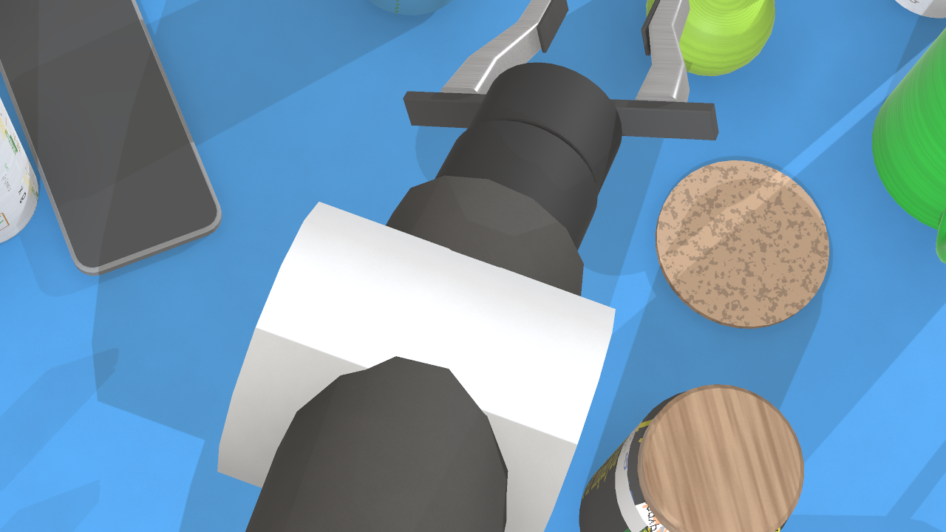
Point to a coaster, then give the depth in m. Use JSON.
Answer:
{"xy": [742, 244], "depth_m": 0.793}

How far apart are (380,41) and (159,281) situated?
16.7 centimetres

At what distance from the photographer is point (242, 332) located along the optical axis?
0.76 m

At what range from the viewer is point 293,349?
0.51 meters

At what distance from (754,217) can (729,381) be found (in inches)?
3.35

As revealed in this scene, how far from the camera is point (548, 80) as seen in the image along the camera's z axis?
2.045 feet

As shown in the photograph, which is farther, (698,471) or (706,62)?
(706,62)

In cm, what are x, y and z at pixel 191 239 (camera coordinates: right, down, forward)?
(-13.5, -1.3, 76.6)

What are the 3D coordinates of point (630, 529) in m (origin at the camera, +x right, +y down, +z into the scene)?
(0.064, 0.106, 0.645)

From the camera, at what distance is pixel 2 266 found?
75.8 centimetres

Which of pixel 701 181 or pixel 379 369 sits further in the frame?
pixel 701 181

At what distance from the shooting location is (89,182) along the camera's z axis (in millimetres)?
766

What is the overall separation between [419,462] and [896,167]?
0.41 metres

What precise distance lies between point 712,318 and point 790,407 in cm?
5.7

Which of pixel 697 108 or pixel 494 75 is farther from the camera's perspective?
pixel 494 75

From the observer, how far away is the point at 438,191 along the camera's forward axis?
572 mm

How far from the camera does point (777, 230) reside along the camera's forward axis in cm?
79.7

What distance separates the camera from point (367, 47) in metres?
0.81
